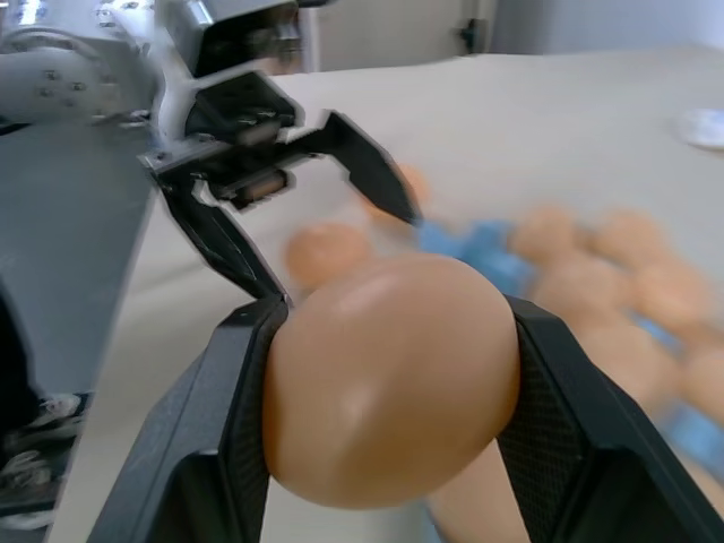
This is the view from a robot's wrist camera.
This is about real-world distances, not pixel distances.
Give me the direct distance from the spot at <156, 154> to the spot at <110, 29>. Round it.
Answer:
7 cm
Guess how far the spot at <85, 100> is from the lens. Round it.
Answer:
22 cm
distance from camera to the spot at <539, 368>? Round it.
Answer:
7 cm
Estimate the true distance between the spot at <246, 78> and the spot at <85, 100>. Round it.
Answer:
9 cm
The spot at <246, 78> further away than the spot at <115, 320>?
Answer:
Nope
what depth is the spot at <156, 154> at
Round it.
Answer:
19 cm
More than 10 cm between the camera and the spot at <684, 333>?
Answer:
Yep
